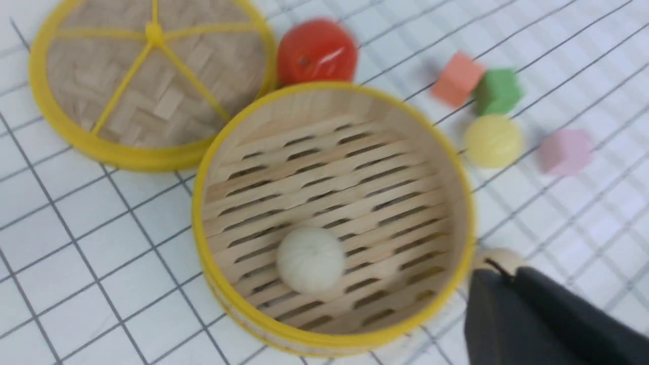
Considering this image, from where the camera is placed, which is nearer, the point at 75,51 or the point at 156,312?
the point at 156,312

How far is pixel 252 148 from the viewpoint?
0.384 metres

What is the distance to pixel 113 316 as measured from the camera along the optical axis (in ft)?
1.131

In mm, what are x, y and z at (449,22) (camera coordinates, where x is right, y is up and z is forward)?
(141, 189, 525)

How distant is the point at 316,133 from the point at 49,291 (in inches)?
9.55

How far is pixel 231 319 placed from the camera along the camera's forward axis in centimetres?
35.9

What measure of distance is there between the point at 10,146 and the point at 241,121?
0.198 metres

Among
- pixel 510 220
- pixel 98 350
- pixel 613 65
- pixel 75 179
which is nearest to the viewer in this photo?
pixel 98 350

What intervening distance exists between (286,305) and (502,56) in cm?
37.4

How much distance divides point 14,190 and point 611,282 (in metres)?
0.525

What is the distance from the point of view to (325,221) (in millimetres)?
372

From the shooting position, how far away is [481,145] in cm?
43.9

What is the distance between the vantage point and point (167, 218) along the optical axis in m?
0.381

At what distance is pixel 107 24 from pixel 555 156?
432 millimetres

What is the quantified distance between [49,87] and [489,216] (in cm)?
40.8

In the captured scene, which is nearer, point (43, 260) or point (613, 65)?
point (43, 260)

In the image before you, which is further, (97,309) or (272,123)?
(272,123)

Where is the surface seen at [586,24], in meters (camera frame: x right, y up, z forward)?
(0.315, 0.198, 0.556)

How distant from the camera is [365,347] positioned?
317mm

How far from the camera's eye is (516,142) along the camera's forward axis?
0.438 metres

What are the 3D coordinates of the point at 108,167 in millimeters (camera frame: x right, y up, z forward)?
(-184, 17, 389)

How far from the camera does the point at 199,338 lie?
1.148 ft

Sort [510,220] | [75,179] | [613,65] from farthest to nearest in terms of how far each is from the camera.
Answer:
[613,65] → [510,220] → [75,179]
